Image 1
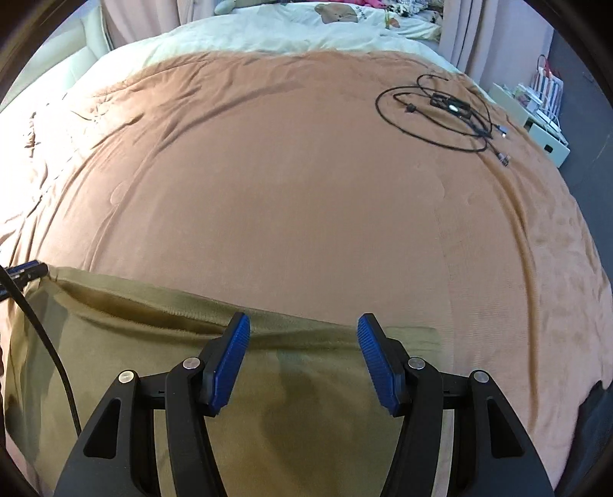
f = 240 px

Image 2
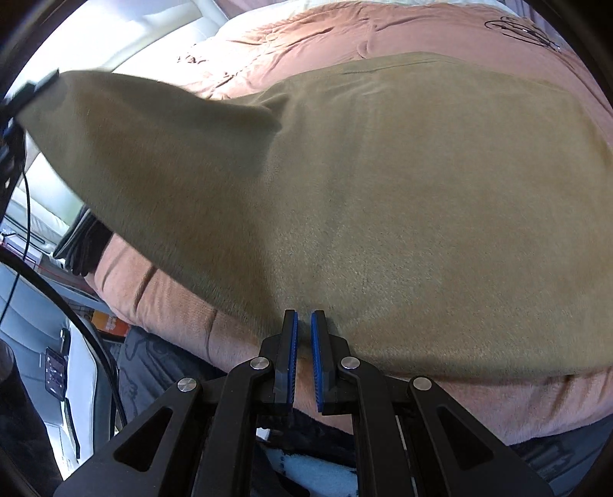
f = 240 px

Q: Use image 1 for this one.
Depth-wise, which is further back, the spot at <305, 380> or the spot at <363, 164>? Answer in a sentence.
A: Checking the spot at <305, 380> against the spot at <363, 164>, the farther from the camera turns out to be the spot at <363, 164>.
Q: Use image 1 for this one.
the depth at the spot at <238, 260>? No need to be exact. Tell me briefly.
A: The depth of the spot at <238, 260> is 7 inches.
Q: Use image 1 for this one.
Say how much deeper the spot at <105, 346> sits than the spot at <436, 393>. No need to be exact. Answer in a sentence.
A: The depth offset of the spot at <105, 346> relative to the spot at <436, 393> is 3 inches.
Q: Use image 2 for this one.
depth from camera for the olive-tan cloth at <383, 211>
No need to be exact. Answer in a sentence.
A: The z-distance from the camera to the olive-tan cloth at <383, 211> is 5 inches.
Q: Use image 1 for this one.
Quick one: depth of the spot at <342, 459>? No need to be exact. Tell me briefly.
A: The depth at the spot at <342, 459> is 5 inches.
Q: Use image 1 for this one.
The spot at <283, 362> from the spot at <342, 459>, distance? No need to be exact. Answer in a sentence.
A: distance from the spot at <283, 362> to the spot at <342, 459> is roughly 3 inches
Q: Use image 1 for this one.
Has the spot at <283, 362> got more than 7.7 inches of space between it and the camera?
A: no
